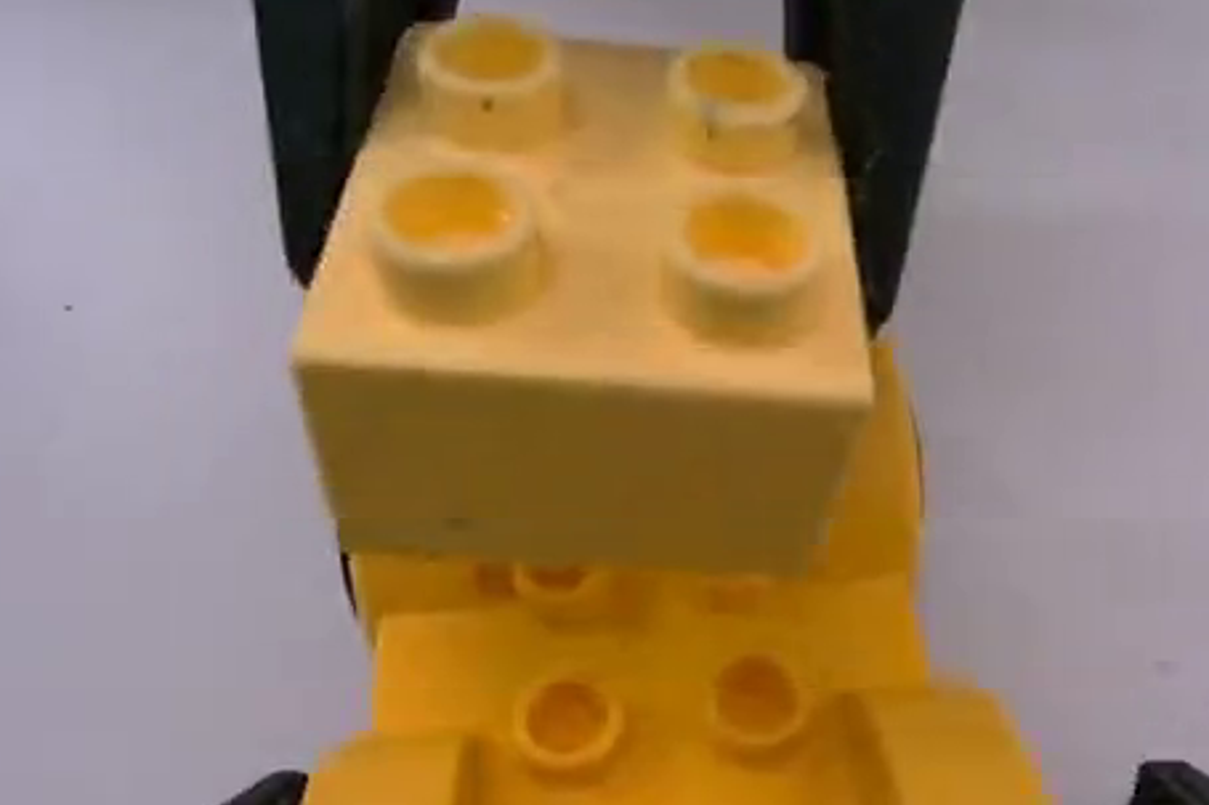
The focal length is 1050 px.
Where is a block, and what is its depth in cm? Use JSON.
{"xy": [577, 455], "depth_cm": 6.2}
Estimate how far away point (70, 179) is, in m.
0.18
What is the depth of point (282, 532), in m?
0.13
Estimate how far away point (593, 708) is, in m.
0.08
